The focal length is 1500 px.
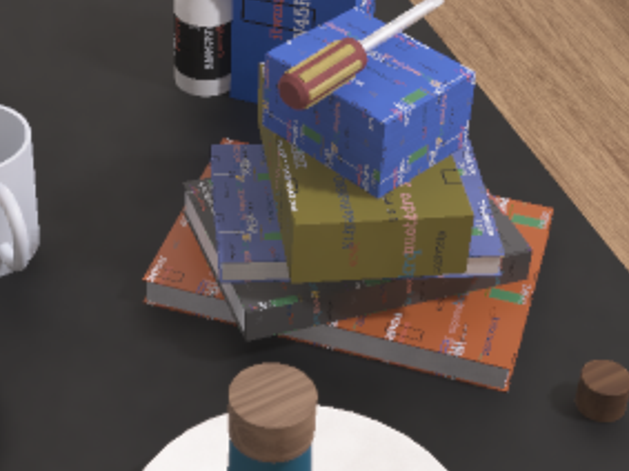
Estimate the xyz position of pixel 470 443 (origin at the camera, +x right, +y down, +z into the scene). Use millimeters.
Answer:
(91, 122, 906)

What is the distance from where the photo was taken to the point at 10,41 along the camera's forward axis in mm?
1209

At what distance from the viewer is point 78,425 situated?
2.943ft

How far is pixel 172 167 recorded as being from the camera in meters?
1.09

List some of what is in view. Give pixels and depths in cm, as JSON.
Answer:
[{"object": "cylinder", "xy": [603, 389], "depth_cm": 91.2}]

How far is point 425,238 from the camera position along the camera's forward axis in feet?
2.95

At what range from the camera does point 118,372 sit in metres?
0.93

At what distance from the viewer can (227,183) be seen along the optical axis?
3.214 ft

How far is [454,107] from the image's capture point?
2.986ft

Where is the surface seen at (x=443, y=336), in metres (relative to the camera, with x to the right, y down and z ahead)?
(0.079, 0.062, 0.944)

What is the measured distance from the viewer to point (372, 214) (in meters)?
0.89
